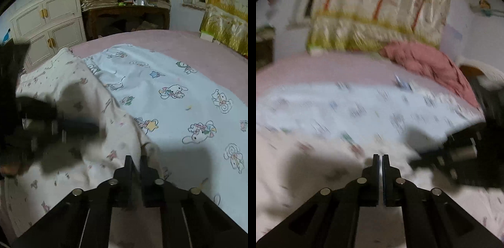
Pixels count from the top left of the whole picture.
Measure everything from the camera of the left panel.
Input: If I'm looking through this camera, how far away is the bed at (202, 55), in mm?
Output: approximately 315mm
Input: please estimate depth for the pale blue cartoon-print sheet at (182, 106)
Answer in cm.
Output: approximately 17.2cm
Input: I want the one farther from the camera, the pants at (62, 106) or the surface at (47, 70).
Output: the surface at (47, 70)
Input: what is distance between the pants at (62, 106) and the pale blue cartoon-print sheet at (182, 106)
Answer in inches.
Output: approximately 7.5in
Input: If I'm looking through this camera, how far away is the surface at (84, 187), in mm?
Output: approximately 101mm
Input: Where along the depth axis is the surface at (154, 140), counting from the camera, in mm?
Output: approximately 148mm
